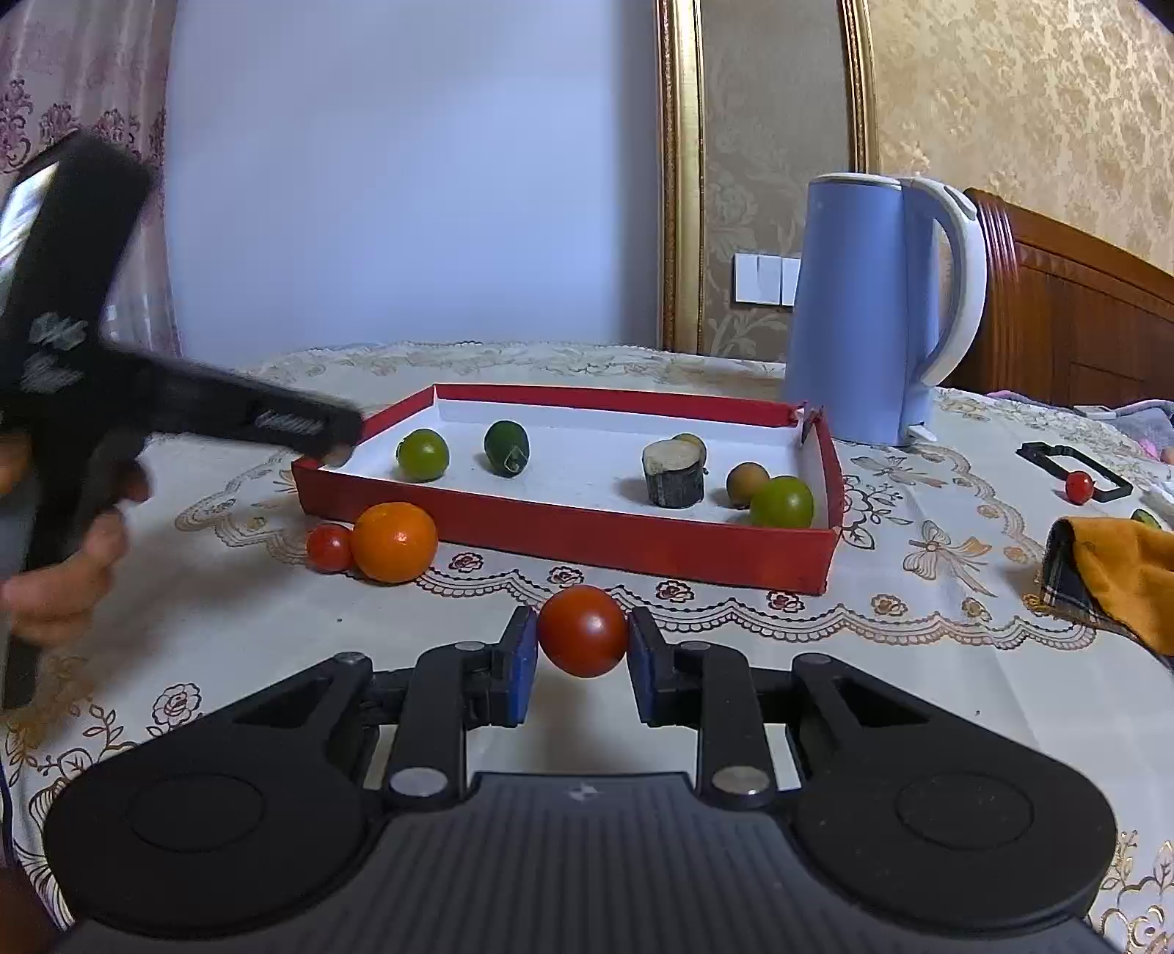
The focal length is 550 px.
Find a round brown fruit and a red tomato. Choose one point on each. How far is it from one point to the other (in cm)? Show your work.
Round brown fruit: pixel (743, 481), depth ~ 31.1 cm
Red tomato: pixel (580, 621), depth ~ 12.9 cm
Gap across the image ~ 10.1 cm
Depth gap = 31.1 - 12.9 = 18.2 cm
Straight-line distance = sqrt(gap across the image**2 + depth gap**2) = sqrt(10.1**2 + 18.2**2) = 20.8 cm
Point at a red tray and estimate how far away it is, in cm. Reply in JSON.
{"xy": [560, 485], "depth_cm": 35.4}
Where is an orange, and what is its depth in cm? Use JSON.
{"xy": [393, 538], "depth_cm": 24.9}
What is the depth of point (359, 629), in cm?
22.6
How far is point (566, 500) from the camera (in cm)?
33.4
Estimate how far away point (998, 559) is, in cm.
25.5
